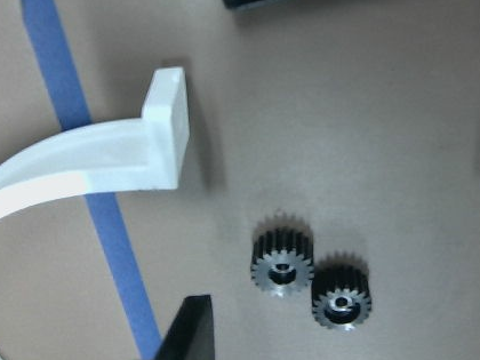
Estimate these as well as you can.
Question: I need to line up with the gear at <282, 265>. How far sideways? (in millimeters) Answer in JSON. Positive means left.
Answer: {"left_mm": 24}

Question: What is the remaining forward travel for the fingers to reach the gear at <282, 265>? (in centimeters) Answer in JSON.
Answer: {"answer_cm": 2.2}

